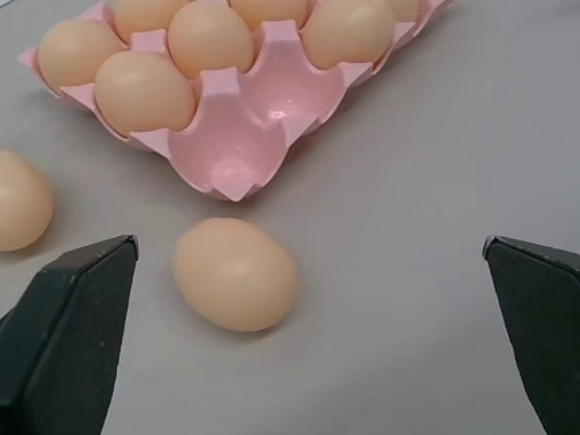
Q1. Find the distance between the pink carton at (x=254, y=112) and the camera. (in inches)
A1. Estimated at 9.4 in.

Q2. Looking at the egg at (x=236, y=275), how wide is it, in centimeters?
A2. About 4.8 cm, judging by the image.

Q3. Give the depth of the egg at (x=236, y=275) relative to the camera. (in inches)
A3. Roughly 7.2 in.

